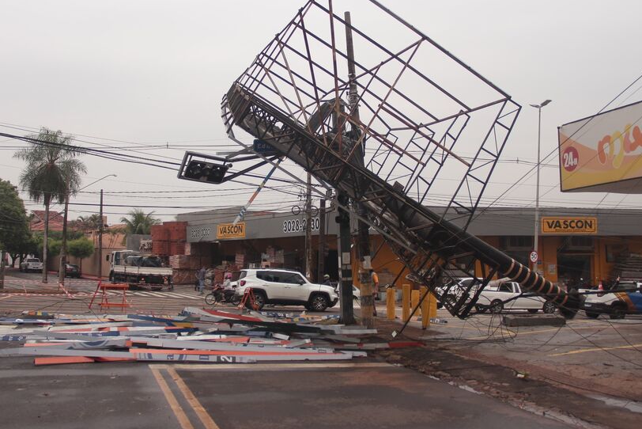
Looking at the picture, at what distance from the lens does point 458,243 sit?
12.5 m

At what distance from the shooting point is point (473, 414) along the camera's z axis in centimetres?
739

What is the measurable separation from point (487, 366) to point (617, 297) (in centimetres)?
1368

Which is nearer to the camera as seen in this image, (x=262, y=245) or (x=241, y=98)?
(x=241, y=98)

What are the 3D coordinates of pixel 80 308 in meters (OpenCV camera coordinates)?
(-8.46, 3.29, 20.52)

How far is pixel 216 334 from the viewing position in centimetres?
1289

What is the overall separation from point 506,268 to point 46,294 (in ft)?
80.0

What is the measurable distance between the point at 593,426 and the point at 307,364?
5103 millimetres

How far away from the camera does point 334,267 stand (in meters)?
41.2

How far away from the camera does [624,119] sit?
17.1m

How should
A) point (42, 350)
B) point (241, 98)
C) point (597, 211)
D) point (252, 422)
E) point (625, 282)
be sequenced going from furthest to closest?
point (597, 211)
point (625, 282)
point (241, 98)
point (42, 350)
point (252, 422)

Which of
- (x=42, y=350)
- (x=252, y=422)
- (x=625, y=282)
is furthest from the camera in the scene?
(x=625, y=282)

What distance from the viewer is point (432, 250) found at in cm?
1295

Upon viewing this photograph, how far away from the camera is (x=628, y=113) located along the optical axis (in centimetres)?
1699

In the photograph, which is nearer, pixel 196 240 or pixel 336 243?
pixel 336 243

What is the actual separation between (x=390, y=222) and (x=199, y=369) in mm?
5479

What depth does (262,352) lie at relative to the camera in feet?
36.5

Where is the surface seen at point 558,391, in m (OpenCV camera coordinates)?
(3.55, 2.64, 8.73)

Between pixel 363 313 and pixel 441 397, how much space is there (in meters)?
6.51

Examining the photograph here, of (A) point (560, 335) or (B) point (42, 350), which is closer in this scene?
(B) point (42, 350)

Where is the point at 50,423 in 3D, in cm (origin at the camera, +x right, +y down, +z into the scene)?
(-293, 226, 634)

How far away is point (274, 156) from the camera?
13.7 meters

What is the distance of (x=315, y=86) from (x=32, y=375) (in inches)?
288
